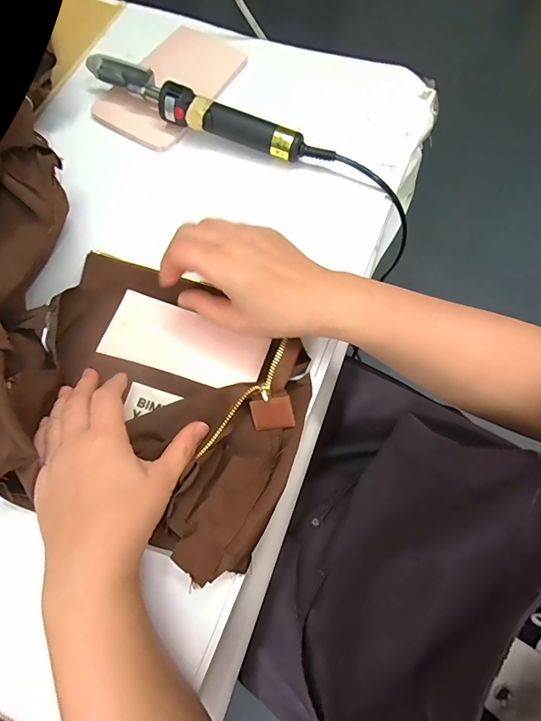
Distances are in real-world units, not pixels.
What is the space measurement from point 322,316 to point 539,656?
22.1 cm

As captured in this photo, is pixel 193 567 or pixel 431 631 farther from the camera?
pixel 193 567

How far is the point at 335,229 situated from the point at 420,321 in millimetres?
223

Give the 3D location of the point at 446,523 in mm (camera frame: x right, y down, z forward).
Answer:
(110, 102, 246)

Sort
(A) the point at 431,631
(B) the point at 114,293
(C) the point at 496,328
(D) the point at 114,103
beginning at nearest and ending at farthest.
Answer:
(A) the point at 431,631 → (C) the point at 496,328 → (B) the point at 114,293 → (D) the point at 114,103

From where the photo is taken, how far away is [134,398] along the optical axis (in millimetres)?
347

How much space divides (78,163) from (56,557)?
0.403 metres

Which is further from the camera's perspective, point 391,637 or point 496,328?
point 496,328

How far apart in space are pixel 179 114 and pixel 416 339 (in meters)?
0.348

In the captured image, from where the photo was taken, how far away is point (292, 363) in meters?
0.325

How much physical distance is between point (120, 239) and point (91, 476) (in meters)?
0.296

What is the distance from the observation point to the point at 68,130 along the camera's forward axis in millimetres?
452

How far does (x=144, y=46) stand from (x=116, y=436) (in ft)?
1.680

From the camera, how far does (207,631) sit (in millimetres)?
300

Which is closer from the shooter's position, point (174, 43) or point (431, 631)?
point (431, 631)

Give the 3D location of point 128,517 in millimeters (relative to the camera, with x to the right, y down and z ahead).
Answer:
(-90, 100, 250)

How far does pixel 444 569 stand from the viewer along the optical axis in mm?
229

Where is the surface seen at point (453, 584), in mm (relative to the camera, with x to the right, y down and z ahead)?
(102, 125, 220)

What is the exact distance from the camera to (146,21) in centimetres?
51.3

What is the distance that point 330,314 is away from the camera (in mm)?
292

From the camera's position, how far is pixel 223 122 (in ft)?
1.385

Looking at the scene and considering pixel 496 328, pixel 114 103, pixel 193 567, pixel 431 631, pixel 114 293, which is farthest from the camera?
pixel 114 103

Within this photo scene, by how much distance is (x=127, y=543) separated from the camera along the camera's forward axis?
24.5 centimetres
